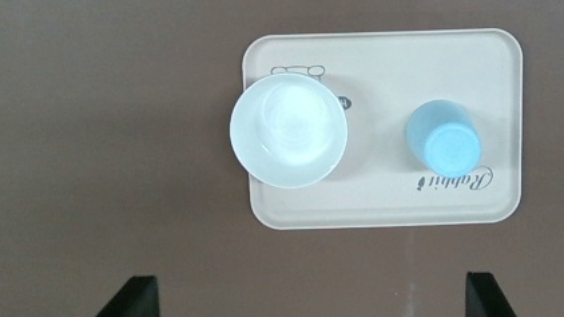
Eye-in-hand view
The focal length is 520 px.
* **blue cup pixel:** x=445, y=137
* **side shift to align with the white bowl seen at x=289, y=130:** Left: 5.4 cm.
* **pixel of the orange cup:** Not found.
